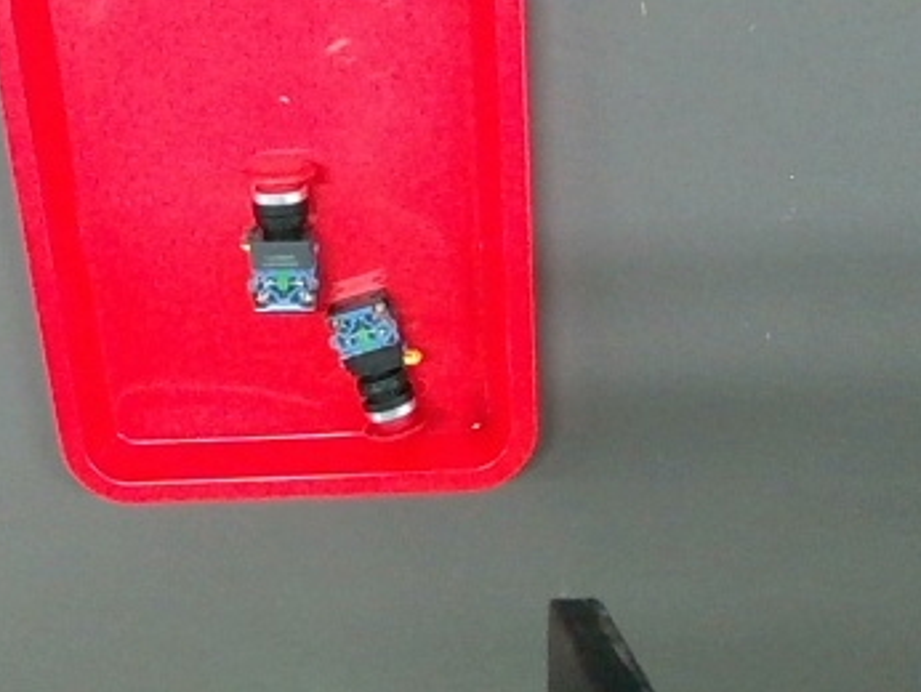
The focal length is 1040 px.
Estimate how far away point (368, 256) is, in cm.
56.2
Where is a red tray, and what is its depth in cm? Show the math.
Location: (192, 22)
Endpoints: (21, 212), (524, 158)
Apparent size = √((524 - 21)² + (212 - 158)²) = 506 px
Actual size ≈ 26.7 cm
Depth = focal length × actual size / apparent size = 1040 × 26.7 / 506 = 54.9 cm
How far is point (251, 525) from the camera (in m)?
0.616
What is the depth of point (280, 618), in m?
0.633
